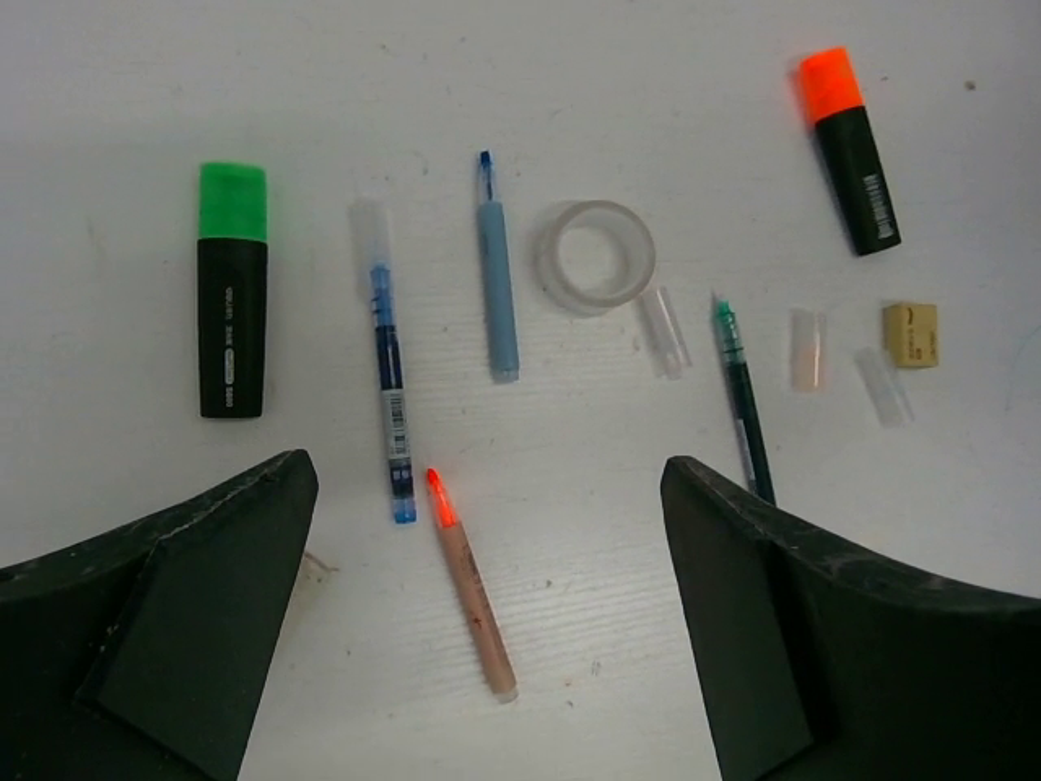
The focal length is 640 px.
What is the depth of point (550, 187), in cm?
30.3
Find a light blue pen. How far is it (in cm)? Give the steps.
Position in the image: (505, 358)
Edges: (485, 151), (506, 381)
Span in pixels = √((506 - 485)² + (381 - 151)²) = 231 px
True span ≈ 10.6 cm
Distance from the camera = focal length × true span / span in pixels = 640 × 10.6 / 231 = 29.4 cm
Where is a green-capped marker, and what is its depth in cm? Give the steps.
Position in the image: (233, 187)
Edges: (231, 163), (231, 417)
Span in pixels = 417 - 163 = 254 px
True span ≈ 10.5 cm
Distance from the camera = focal length × true span / span in pixels = 640 × 10.5 / 254 = 26.5 cm
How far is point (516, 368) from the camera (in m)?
0.285
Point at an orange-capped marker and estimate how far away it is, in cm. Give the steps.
Position in the image: (833, 98)
Edges: (817, 53), (882, 249)
Span in pixels = √((882 - 817)² + (249 - 53)²) = 206 px
True span ≈ 10.5 cm
Distance from the camera = focal length × true span / span in pixels = 640 × 10.5 / 206 = 32.6 cm
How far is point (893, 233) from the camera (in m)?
0.324
